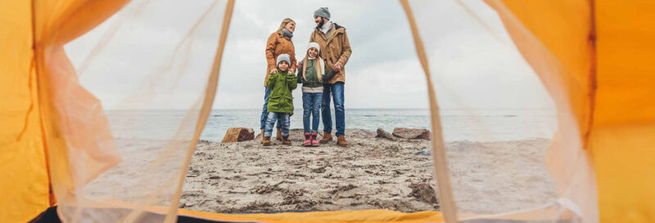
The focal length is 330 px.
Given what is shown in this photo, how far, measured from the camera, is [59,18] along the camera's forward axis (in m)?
1.26

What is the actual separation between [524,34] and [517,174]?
426 millimetres

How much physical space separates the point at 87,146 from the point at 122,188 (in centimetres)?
26

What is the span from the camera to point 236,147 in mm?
4320

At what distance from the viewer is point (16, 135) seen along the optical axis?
1354 mm

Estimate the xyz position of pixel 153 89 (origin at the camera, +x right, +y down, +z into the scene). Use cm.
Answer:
(-61, -8, 118)

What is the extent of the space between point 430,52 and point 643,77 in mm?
662

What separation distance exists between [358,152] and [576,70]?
281 centimetres

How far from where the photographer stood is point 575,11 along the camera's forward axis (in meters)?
1.02

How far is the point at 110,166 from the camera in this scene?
1204mm

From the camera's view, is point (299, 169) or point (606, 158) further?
point (299, 169)

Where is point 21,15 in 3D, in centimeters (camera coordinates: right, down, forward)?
(-120, -38, 132)

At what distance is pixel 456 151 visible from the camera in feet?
3.20

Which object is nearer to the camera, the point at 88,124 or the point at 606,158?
the point at 606,158

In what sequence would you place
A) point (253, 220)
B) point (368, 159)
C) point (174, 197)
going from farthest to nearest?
point (368, 159) → point (253, 220) → point (174, 197)

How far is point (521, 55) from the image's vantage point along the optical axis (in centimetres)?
103

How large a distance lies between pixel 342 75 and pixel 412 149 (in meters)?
1.31

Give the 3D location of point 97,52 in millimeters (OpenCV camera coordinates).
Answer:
(-861, -219, 1254)

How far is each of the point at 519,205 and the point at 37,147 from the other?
6.09 ft

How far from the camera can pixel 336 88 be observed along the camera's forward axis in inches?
147

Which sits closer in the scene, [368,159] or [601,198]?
[601,198]

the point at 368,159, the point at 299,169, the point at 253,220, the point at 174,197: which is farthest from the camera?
the point at 368,159

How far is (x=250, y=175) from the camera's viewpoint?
8.77ft
